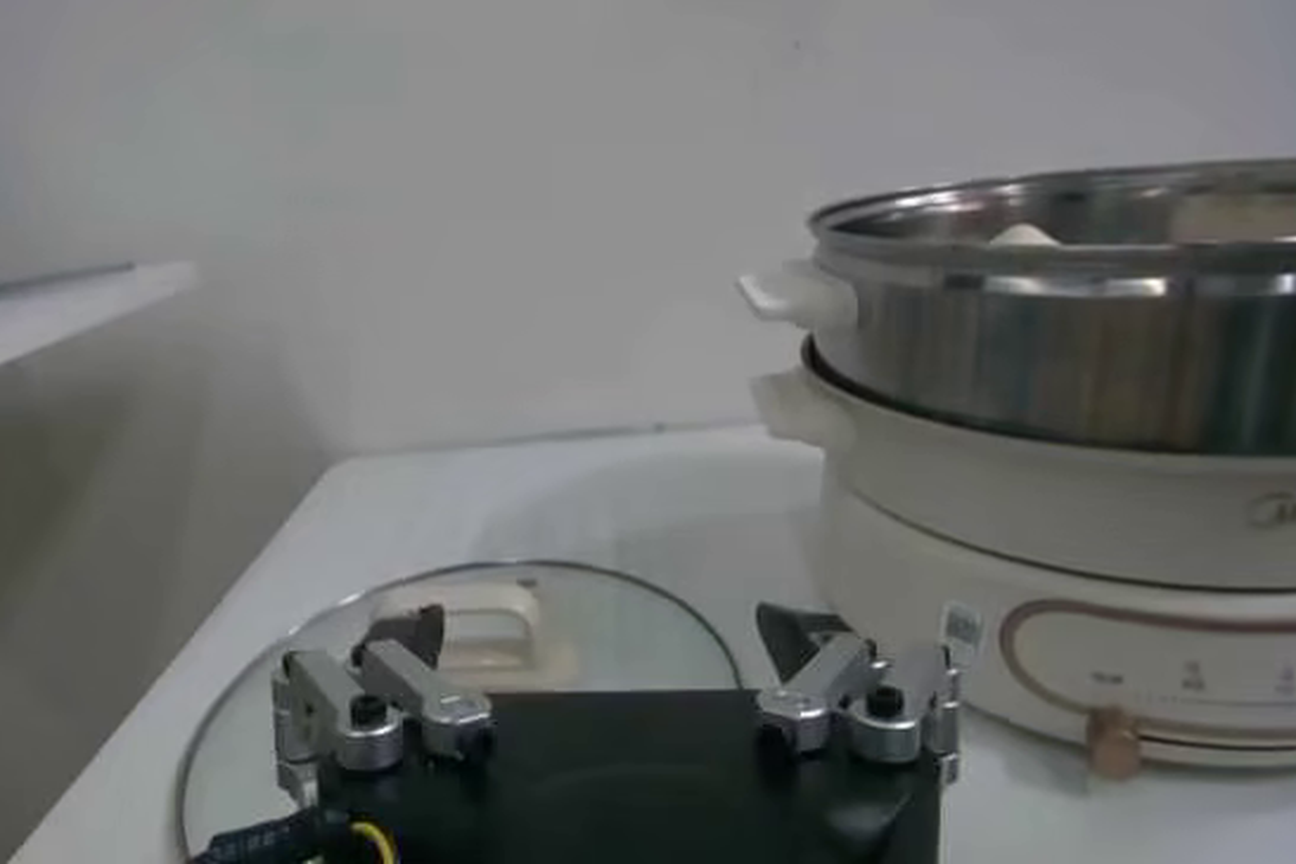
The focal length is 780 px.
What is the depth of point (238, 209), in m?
0.687
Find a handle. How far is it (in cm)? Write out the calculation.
Pixel: (799, 297)
Opposite edges: (742, 295), (854, 295)
Size in the image = 854 − 742 = 112 px
Physical size ≈ 5.2 cm
Depth = focal length × physical size ÷ size in the image = 780 × 5.2 ÷ 112 = 36.2 cm
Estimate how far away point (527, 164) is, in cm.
66.8
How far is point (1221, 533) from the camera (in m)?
0.274
